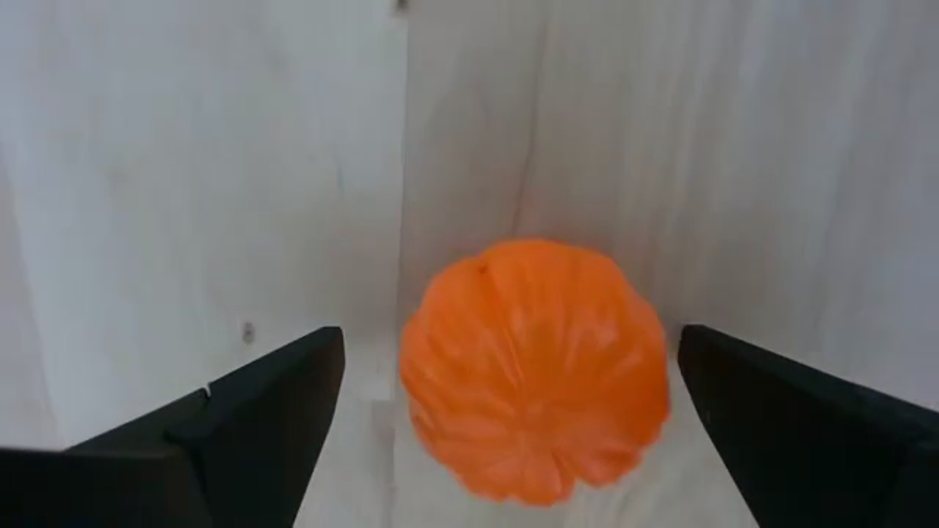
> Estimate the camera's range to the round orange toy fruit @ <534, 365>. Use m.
The depth is 0.081 meters.
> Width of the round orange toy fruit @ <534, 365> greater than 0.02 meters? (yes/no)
Yes.
